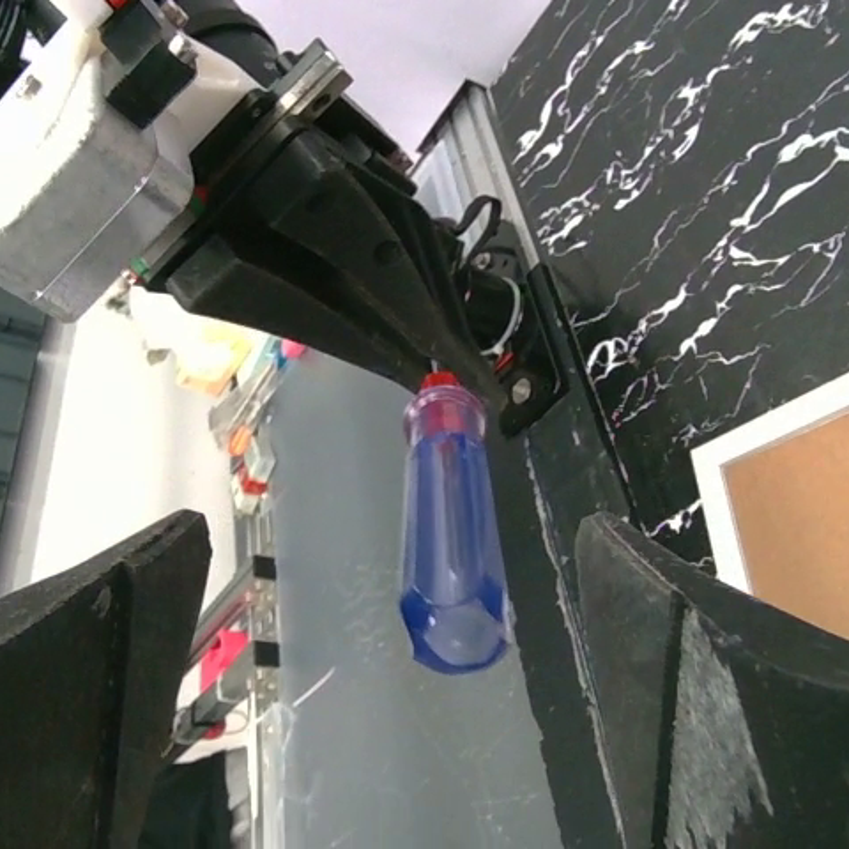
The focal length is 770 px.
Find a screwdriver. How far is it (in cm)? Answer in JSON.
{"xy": [457, 609], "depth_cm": 13.8}
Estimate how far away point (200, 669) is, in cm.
100.4
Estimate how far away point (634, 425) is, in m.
0.489
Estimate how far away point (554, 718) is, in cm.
48.4
